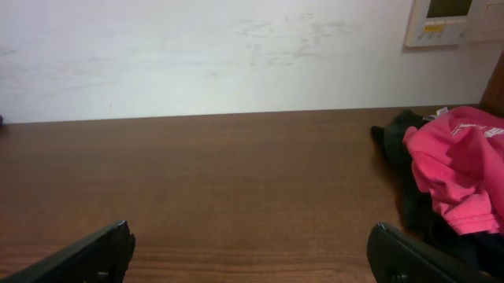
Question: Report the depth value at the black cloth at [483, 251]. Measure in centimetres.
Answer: 24.4

